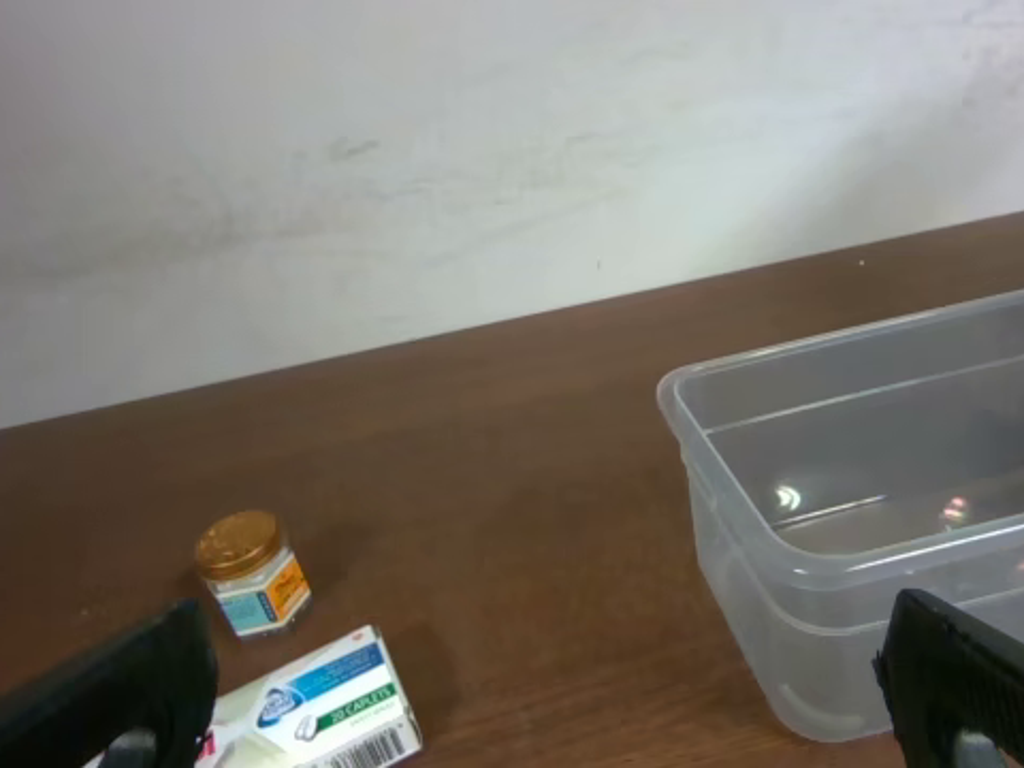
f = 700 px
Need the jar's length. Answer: 0.06 m.
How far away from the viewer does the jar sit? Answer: I'd estimate 0.31 m.
